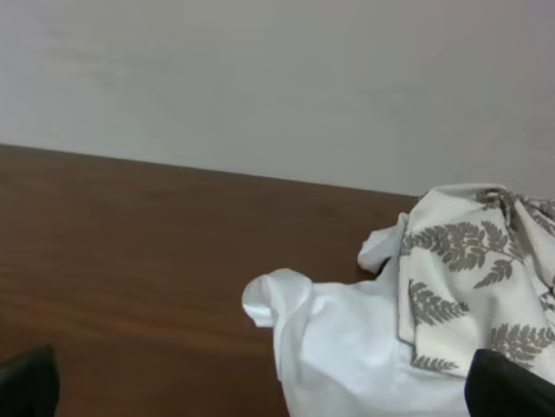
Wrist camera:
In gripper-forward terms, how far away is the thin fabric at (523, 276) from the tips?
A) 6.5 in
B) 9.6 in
A
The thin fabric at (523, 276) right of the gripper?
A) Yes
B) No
A
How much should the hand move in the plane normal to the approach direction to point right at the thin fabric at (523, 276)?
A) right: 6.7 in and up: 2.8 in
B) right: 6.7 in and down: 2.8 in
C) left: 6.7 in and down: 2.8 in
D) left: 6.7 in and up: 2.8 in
B
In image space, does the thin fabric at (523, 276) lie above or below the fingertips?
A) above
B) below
A
